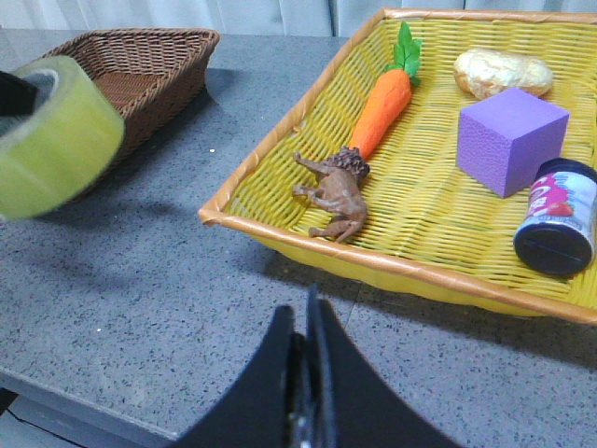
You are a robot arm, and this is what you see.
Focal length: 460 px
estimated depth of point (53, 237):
44.0 cm
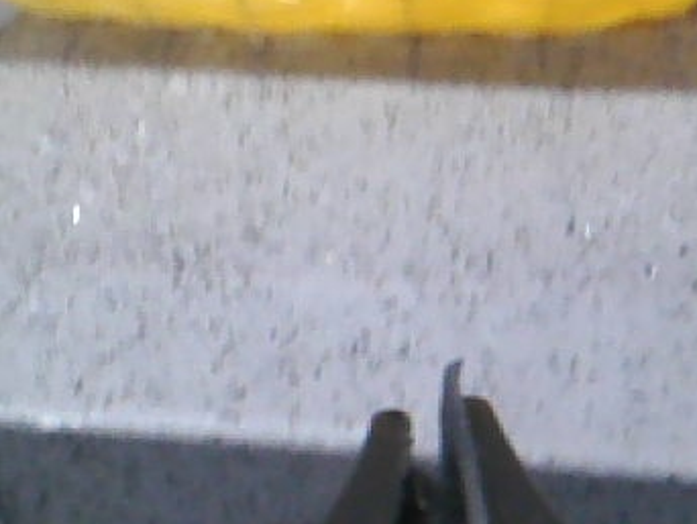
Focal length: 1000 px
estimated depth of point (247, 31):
29.1 cm
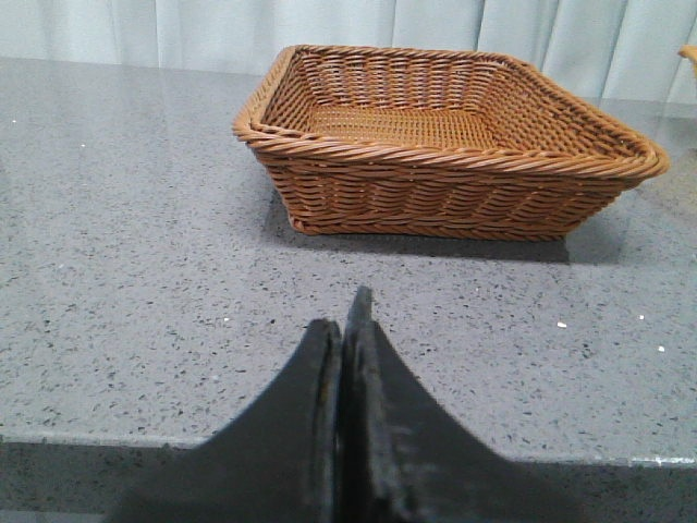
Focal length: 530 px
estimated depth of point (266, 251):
30.3 cm
